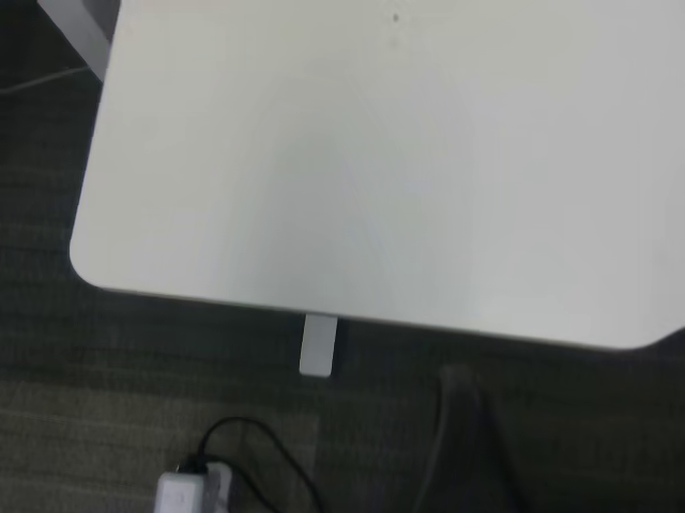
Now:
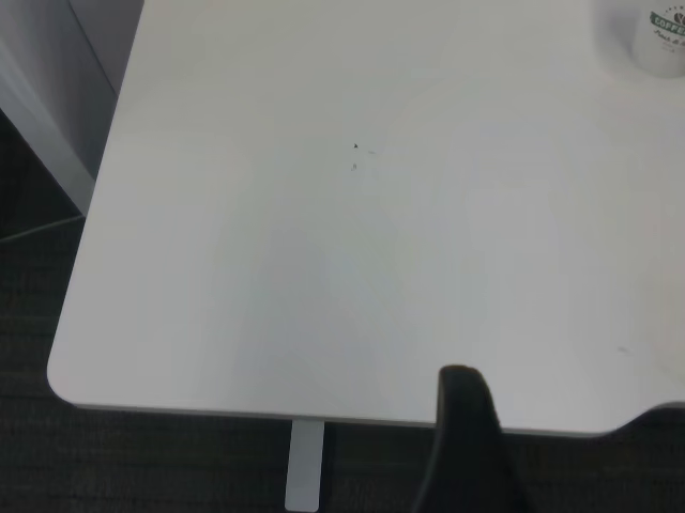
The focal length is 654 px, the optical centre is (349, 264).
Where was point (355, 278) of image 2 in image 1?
[388, 174]
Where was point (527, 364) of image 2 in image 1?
[561, 277]
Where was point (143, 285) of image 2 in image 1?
[164, 169]
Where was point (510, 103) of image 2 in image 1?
out of view
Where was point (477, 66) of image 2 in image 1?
out of view
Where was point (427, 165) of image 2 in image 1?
[475, 48]
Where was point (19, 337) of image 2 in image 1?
[39, 191]
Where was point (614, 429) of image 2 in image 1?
[645, 347]
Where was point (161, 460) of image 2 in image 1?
[181, 319]
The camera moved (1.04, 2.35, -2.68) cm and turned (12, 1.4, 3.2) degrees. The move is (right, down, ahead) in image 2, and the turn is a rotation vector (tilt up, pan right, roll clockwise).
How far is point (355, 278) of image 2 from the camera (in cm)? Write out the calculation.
Match in image 1: (388, 174)
Lens distortion: small
With the camera's turn undone = (388, 174) rotated by (-12, -1.4, -3.2) degrees = (370, 310)
Shift in y = 310 - 278 = 32 px
Pixels from centre = 310 - 264 = 46 px
Depth = (focal length * move down - pixels from centre * move ahead) / shift = (654 * 2.35 - 46 * (-2.68)) / 32 = (1536.9 - (-123.28)) / 32 = 1660.18 / 32 = 51.9 cm
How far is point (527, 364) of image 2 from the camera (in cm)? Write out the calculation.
Match in image 1: (561, 277)
Lens distortion: small
With the camera's turn undone = (561, 277) rotated by (-12, -1.4, -3.2) degrees = (553, 404)
Shift in y = 404 - 364 = 40 px
Pixels from centre = 404 - 264 = 140 px
Depth = (focal length * move down - pixels from centre * move ahead) / shift = (654 * 2.35 - 140 * (-2.68)) / 40 = (1536.9 - (-375.2)) / 40 = 1912.1 / 40 = 47.8 cm
